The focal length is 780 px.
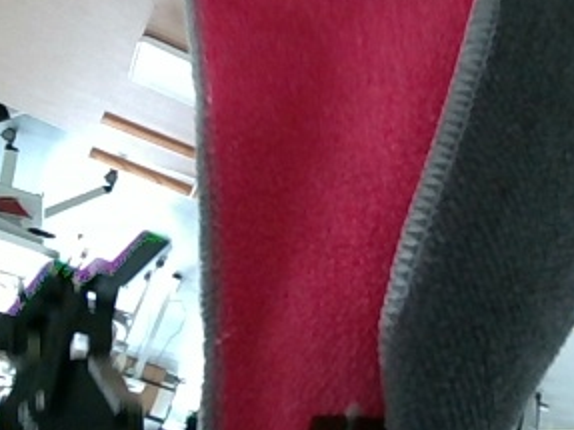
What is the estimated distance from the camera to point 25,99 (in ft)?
3.90

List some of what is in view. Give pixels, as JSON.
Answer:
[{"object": "towel", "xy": [421, 179]}]

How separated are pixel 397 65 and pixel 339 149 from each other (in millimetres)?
26

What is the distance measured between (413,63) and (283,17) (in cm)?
4.3

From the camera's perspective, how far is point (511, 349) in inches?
6.01

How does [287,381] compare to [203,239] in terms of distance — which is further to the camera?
[203,239]

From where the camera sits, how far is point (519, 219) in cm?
15.6

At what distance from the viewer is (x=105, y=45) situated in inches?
37.09

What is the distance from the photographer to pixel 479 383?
0.15 metres

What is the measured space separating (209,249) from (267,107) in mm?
41

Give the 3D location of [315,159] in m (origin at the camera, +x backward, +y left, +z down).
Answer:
(-0.200, -0.008, -0.014)

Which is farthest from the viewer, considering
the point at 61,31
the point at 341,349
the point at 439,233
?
the point at 61,31

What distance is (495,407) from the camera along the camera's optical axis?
5.94 inches

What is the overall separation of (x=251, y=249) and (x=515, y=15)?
0.09 metres

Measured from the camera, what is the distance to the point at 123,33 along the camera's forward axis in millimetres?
900

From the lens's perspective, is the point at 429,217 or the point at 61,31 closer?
the point at 429,217

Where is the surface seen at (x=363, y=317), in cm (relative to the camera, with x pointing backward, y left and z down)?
(-17.7, -1.8, 2.3)

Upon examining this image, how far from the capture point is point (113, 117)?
1140 mm
